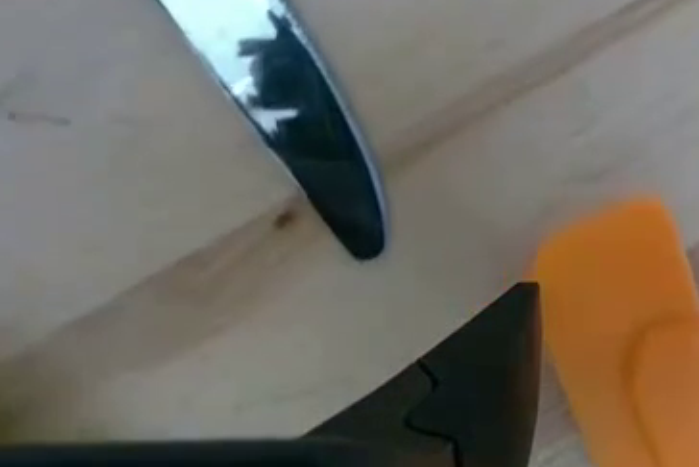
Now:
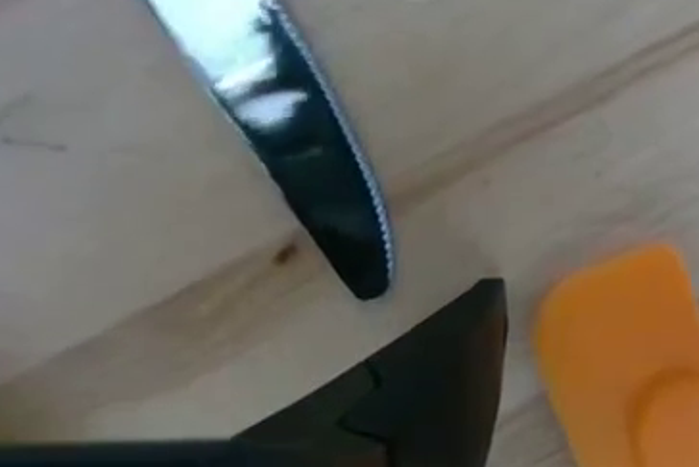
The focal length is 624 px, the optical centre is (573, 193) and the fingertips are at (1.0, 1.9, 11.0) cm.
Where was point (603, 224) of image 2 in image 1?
[588, 179]
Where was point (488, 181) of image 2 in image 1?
[475, 143]
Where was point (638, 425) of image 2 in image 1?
[632, 376]
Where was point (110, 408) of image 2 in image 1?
[125, 375]
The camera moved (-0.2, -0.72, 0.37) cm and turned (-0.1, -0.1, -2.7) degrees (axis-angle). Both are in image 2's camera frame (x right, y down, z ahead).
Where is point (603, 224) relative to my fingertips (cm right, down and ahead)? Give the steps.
Same point in image 1: (588, 179)
Lens distortion: small
With the camera's turn undone = (588, 179) rotated by (0.1, 0.1, 2.7) degrees = (590, 179)
Parallax in y = 179 - 224 = -45 px
Pixels from centre = 179 - 193 = -14 px
Depth = (focal length · move down - pixels from centre · move ahead) / parallax = (624 · (-0.72) - (-14) · 0.37) / (-45) = (-449.28 - (-5.18)) / (-45) = -444.1 / (-45) = 9.9 cm
Right of the camera = (x - centre x) · depth / focal length = (603 - 573) · 9.9 / 624 = 0.5 cm
Down from the camera = (y - centre y) · depth / focal length = (224 - 193) · 9.9 / 624 = 0.5 cm
From the fingertips = (right, down, depth) - fingertips = (0.5, 0.5, 9.9) - (1.0, 1.9, 11.0) = (-0.5, -1.4, -1.1) cm
Would closing now pinch that exact spot? maybe
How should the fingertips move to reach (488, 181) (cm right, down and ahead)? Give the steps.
Same point in image 1: (475, 143)
Lens distortion: small
With the camera's turn undone = (475, 143) rotated by (0.1, 0.1, 2.7) degrees = (479, 137)
Parallax in y = 137 - 181 = -44 px
Pixels from centre = 137 - 193 = -56 px
Depth = (focal length · move down - pixels from centre · move ahead) / parallax = (624 · (-0.72) - (-56) · 0.37) / (-44) = (-449.28 - (-20.72)) / (-44) = -428.56 / (-44) = 9.7 cm
Right of the camera = (x - centre x) · depth / focal length = (488 - 573) · 9.7 / 624 = -1.3 cm
Down from the camera = (y - centre y) · depth / focal length = (181 - 193) · 9.7 / 624 = -0.2 cm
From the fingertips = (right, down, depth) - fingertips = (-1.3, -0.2, 9.7) - (1.0, 1.9, 11.0) = (-2.3, -2.1, -1.3) cm
Would closing now pinch that exact spot? no
